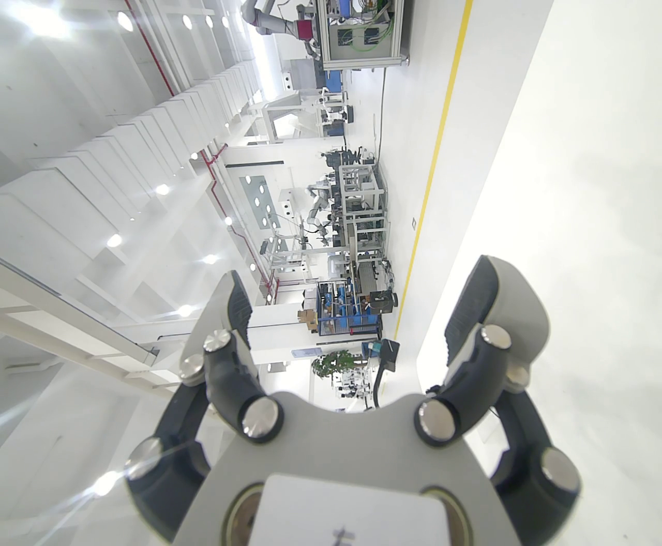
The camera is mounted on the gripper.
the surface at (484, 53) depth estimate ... 1317 mm
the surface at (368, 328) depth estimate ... 5316 mm
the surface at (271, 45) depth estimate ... 5772 mm
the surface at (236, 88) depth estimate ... 5256 mm
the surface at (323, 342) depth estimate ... 5305 mm
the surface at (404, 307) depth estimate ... 3519 mm
